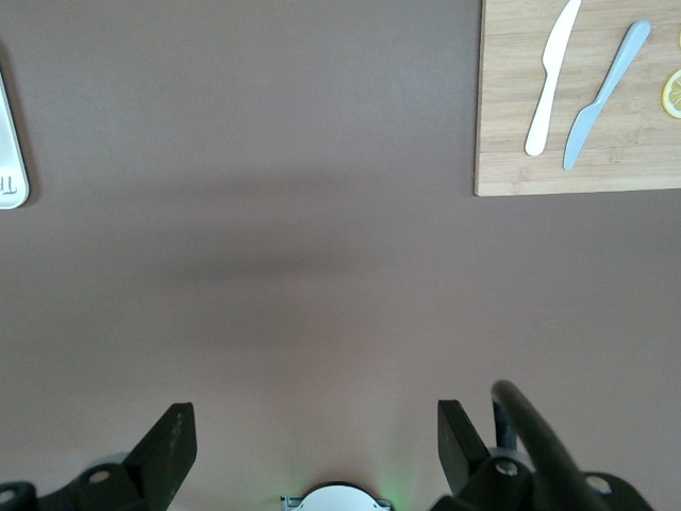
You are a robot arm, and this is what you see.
Distance of the wooden cutting board at pixel 580,96 from camera < 0.7 m?
(A) No
(B) Yes
Answer: B
What's the range from the camera to the tray at pixel 9,160?
(A) 0.316 m
(B) 0.927 m
(C) 0.541 m
Answer: C
Is the surface at 192,495 or is the surface at 205,191 the farther one from the camera?
(A) the surface at 192,495
(B) the surface at 205,191
Answer: A
